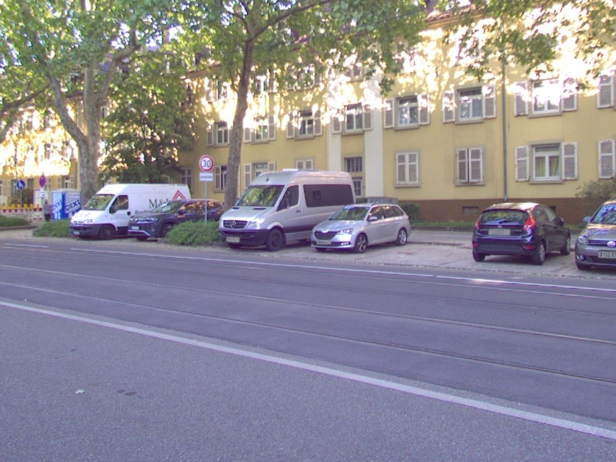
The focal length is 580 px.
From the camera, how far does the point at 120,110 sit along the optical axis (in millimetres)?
38396

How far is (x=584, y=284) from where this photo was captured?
33.3 ft

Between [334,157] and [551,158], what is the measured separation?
11413 millimetres

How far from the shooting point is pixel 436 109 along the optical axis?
29.2 m

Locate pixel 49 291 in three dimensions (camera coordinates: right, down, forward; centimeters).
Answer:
(-435, 97, 974)

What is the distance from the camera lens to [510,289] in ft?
31.7

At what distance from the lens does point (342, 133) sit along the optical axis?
3242 centimetres

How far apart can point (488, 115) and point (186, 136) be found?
2075 centimetres

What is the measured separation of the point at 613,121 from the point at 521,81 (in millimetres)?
4250

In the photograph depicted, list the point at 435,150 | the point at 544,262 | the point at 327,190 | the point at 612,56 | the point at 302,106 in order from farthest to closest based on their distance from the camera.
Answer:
the point at 302,106, the point at 435,150, the point at 612,56, the point at 327,190, the point at 544,262

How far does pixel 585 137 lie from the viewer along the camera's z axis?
991 inches

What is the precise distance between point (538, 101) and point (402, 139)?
677 centimetres

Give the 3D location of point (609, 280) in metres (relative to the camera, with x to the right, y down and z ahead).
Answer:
(5.81, 0.91, 11.52)

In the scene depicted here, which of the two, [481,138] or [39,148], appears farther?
[39,148]

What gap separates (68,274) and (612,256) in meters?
11.3

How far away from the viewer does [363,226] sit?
17846 millimetres

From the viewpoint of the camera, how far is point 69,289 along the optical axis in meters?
9.75

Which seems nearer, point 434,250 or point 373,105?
point 434,250

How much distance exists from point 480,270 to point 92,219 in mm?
16362

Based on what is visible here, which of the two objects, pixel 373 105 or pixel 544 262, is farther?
pixel 373 105

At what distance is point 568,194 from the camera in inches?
1012

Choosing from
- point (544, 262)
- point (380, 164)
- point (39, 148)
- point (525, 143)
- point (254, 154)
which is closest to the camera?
point (544, 262)

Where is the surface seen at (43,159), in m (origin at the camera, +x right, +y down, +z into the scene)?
(-23.78, -6.21, 51.12)
